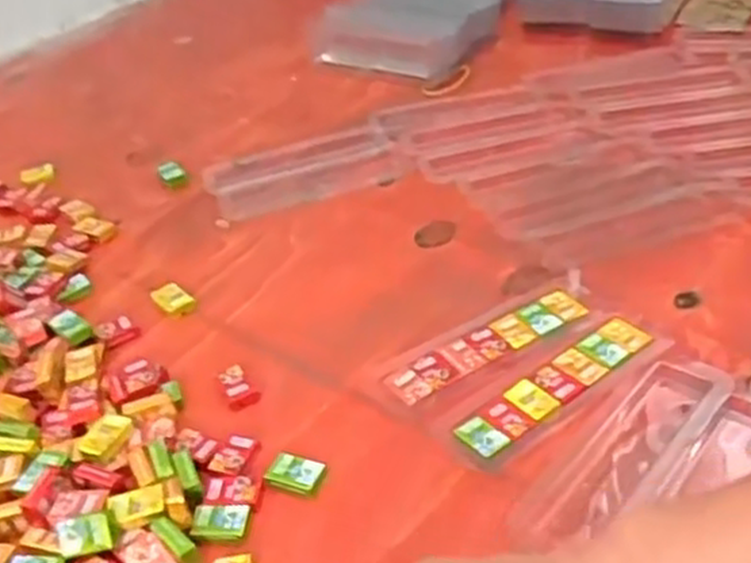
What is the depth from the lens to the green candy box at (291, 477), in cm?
42.6
